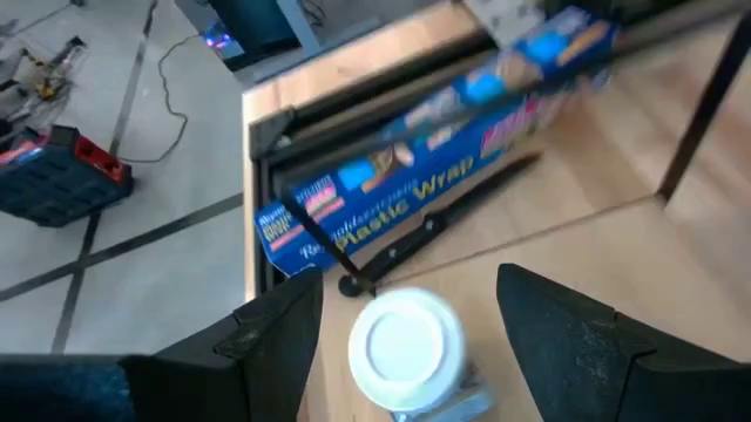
(1) Check the distance from my fingertips to the white-lidded jar. Measure in inches.
Solution: 1.6 inches
